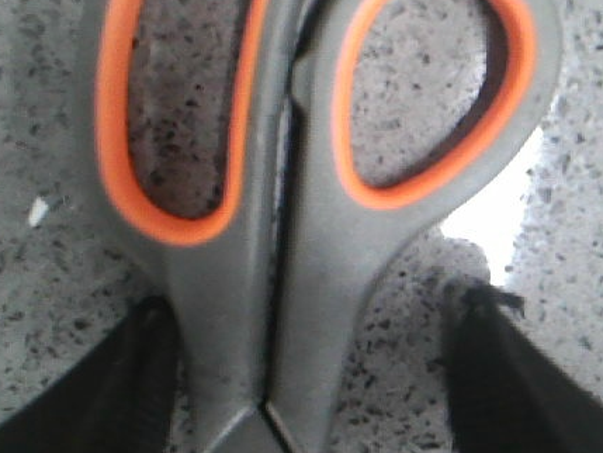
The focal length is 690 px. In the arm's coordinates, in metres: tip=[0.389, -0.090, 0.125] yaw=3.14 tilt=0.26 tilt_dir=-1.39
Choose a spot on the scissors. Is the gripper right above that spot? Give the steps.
Scissors: at (279, 270)
Spot straight below the gripper: (317, 351)
Error right in the image ~ -0.007 m
Error up in the image ~ 0.013 m
Image right, in the arm's axes = (cos(yaw), sin(yaw)) = (cos(3.14), sin(3.14)) = (-1.000, 0.002)
Image up, in the arm's axes = (-sin(yaw), cos(yaw)) = (-0.002, -1.000)
Move = error right * image right + error up * image up = -0.007 * (-1.000, 0.002) + 0.013 * (-0.002, -1.000) = (0.007, -0.013) m
New position = tip + move = (0.389, -0.090) + (0.007, -0.013) = (0.396, -0.103) m
Length of the move = sqrt(0.007**2 + (-0.013)**2) = 0.015 m
Lined up (within 0.02 m)? 0.015 < 0.02, so yes
